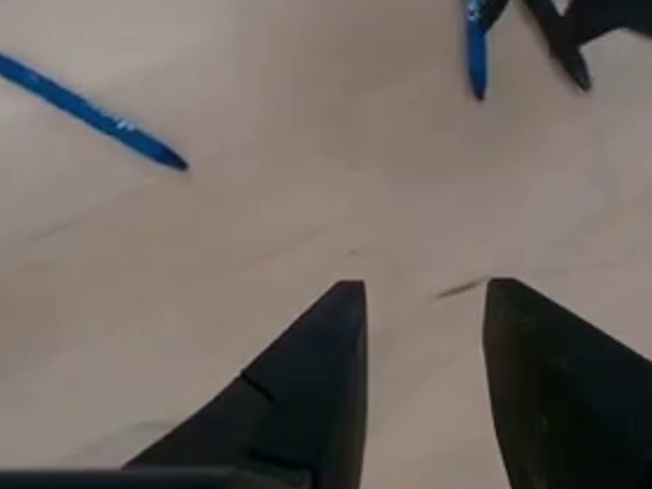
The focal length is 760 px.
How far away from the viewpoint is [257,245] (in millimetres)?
326

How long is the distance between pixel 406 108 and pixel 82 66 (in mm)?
139

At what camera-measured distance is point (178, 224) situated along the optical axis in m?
0.320

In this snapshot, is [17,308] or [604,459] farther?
[17,308]

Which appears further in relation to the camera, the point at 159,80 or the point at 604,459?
the point at 159,80

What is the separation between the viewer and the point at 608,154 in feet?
1.160

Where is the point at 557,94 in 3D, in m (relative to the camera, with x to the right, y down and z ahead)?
(0.109, -0.071, 0.347)

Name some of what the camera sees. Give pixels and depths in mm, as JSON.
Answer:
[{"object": "crayons", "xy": [94, 115], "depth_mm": 308}]

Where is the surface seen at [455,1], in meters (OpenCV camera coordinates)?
(0.059, -0.112, 0.337)

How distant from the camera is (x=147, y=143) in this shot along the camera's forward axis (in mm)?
313

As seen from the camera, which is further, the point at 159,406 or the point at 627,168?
the point at 627,168

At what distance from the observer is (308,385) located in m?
0.073

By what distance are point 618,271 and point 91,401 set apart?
0.801 feet

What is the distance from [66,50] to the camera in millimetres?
309

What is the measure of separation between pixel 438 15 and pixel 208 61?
0.106 metres

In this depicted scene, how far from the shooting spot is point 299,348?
0.082 meters

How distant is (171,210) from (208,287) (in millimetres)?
36

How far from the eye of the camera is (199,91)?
319 mm
